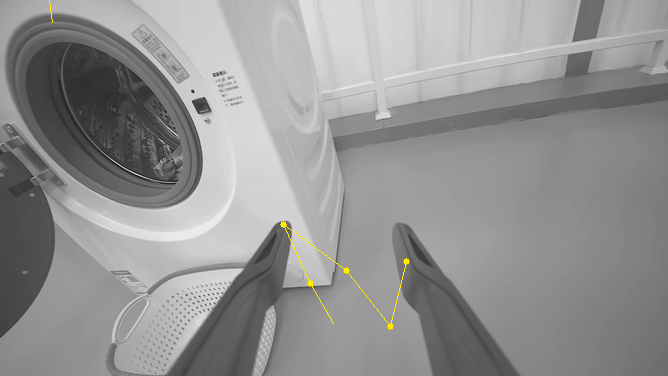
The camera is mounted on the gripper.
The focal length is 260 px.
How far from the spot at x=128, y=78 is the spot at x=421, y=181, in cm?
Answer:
88.1 centimeters
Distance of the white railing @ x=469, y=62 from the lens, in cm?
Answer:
101.8 centimeters
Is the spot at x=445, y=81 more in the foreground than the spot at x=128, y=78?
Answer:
no
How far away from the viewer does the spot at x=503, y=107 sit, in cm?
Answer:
100.1 centimeters
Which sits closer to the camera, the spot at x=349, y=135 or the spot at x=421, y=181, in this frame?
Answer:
the spot at x=421, y=181
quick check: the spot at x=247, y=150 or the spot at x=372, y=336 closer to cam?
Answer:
the spot at x=247, y=150
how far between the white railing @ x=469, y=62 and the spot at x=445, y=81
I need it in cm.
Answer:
13.3 centimeters
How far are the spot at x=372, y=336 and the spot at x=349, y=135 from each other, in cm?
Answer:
80.8 centimeters
